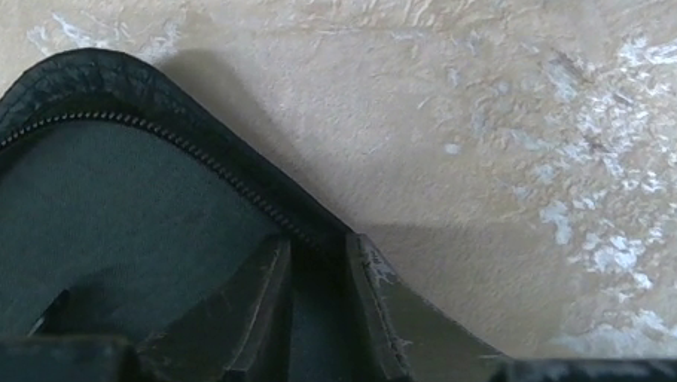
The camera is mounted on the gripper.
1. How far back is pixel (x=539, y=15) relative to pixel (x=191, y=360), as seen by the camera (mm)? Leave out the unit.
63
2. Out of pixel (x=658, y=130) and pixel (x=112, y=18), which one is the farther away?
pixel (x=112, y=18)
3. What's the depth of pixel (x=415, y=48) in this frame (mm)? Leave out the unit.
147
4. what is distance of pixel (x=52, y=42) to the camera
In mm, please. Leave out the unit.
169
